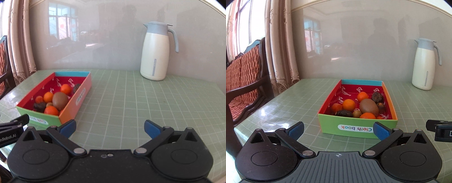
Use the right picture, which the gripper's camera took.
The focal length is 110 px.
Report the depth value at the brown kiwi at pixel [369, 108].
259 millimetres
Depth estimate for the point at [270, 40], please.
497 millimetres
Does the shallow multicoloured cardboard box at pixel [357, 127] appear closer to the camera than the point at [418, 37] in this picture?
yep
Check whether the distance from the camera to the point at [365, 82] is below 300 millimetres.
nope
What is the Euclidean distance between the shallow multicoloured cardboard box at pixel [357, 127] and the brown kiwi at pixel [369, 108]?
75 millimetres
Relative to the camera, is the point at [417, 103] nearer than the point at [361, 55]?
yep
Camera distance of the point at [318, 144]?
210 millimetres
